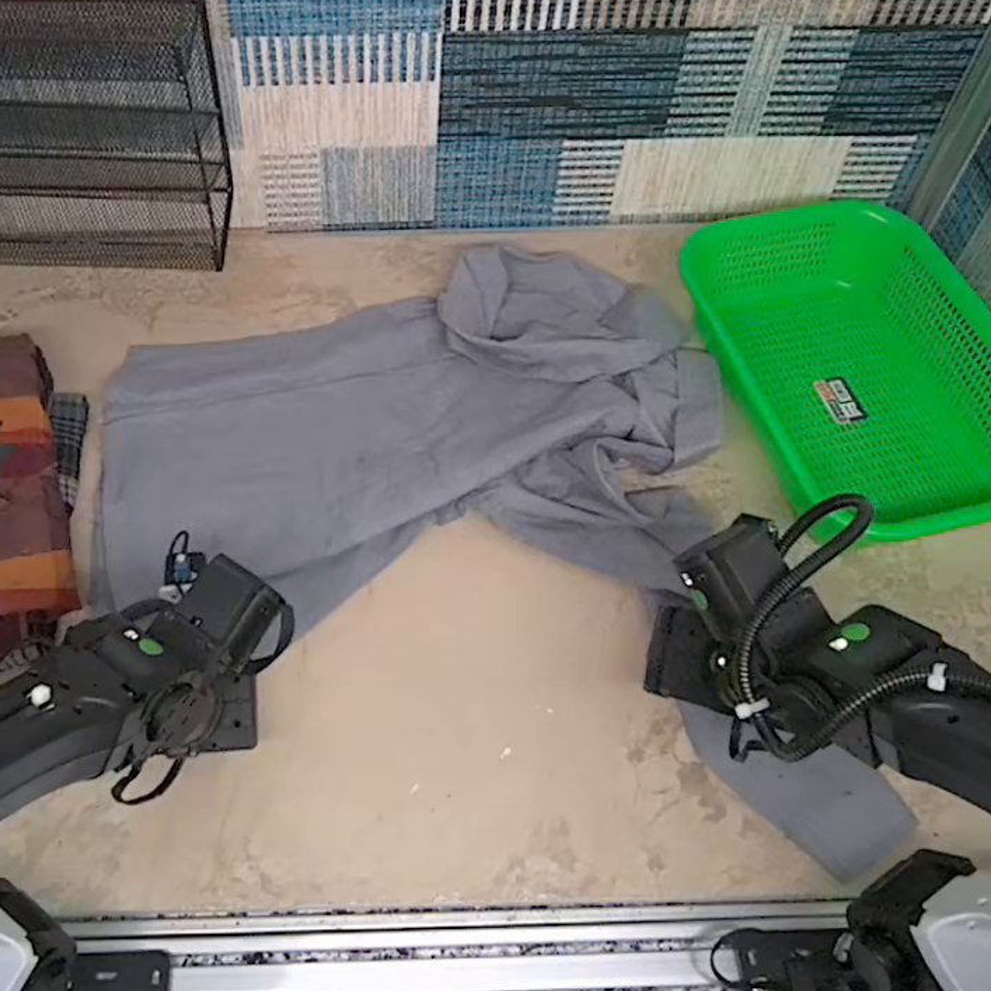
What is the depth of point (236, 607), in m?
0.70
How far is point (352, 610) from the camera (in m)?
0.95
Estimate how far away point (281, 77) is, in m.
1.12
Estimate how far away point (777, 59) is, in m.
1.11
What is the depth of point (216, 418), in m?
1.07
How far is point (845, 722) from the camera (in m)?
0.60
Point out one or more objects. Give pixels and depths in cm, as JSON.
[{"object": "black wire shelf rack", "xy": [0, 110], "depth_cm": 113.2}]
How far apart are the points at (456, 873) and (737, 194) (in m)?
0.81
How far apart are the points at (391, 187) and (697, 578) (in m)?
0.64
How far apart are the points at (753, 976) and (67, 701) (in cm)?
53.8
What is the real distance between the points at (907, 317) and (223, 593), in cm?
79.2
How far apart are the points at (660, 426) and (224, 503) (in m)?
0.42
